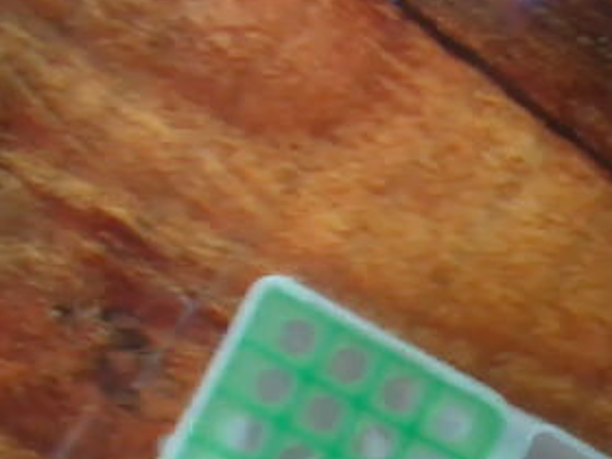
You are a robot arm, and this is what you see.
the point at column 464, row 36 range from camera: 42.6 cm
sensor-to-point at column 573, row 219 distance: 42.8 cm
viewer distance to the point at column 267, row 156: 42.5 cm
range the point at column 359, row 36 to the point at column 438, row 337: 13.5 cm
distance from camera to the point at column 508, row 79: 42.7 cm
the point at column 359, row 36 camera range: 42.6 cm
